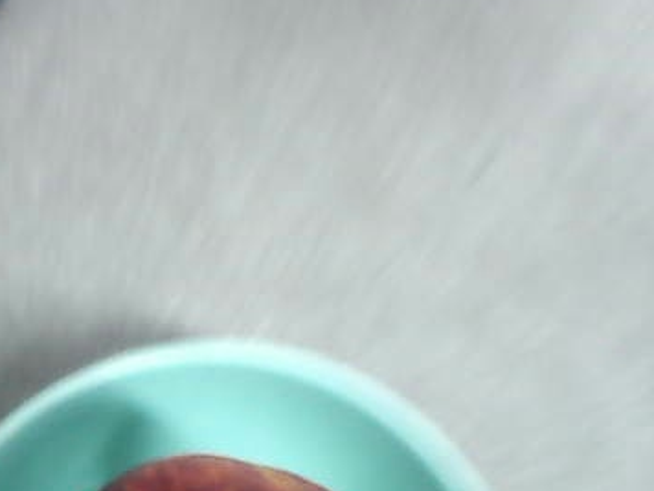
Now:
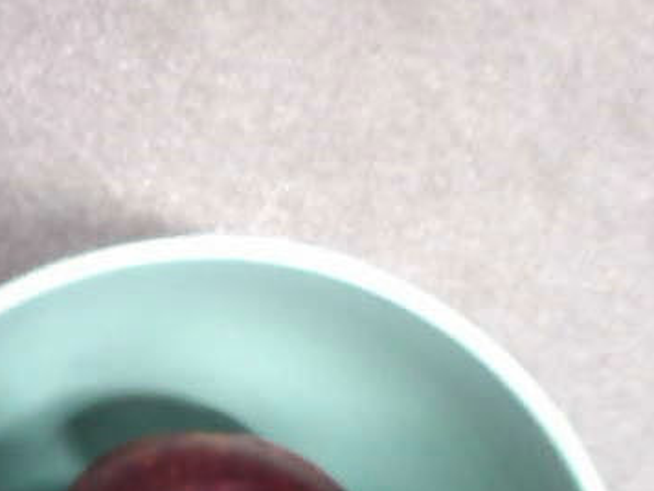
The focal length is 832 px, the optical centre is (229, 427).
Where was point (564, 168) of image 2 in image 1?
[484, 313]
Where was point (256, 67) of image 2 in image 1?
[257, 226]
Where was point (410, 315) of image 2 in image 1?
[362, 404]
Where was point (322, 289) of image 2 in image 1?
[302, 384]
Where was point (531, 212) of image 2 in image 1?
[459, 344]
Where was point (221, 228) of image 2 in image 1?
[226, 341]
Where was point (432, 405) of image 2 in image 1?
[377, 471]
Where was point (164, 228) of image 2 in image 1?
[183, 338]
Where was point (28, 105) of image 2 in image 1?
[89, 244]
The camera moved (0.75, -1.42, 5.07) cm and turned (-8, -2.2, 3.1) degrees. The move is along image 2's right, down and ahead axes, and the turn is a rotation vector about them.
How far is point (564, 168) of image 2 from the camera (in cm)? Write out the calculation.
Match in image 1: (484, 313)
Lens distortion: small
Without the rotation = (484, 313) rotated by (8, 2.2, -3.1) degrees = (518, 174)
Disparity in x = 518 - 564 = -46 px
Pixels from centre = 518 - 229 = 289 px
Depth = (focal length * move right - pixels from centre * move ahead) / disparity = (832 * 0.75 - 289 * 5.07) / (-46) = (624 - 1465.23) / (-46) = -841.23 / (-46) = 18.3 cm
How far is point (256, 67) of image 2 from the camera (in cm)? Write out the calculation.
Match in image 1: (257, 226)
Lens distortion: small
Without the rotation = (257, 226) rotated by (8, 2.2, -3.1) degrees = (276, 95)
Disparity in y = 95 - 67 = 28 px
Pixels from centre = 95 - 427 = -332 px
Depth = (focal length * move down - pixels from centre * move ahead) / disparity = (832 * (-1.42) - (-332) * 5.07) / 28 = (-1181.44 - (-1683.24)) / 28 = 501.8 / 28 = 17.9 cm
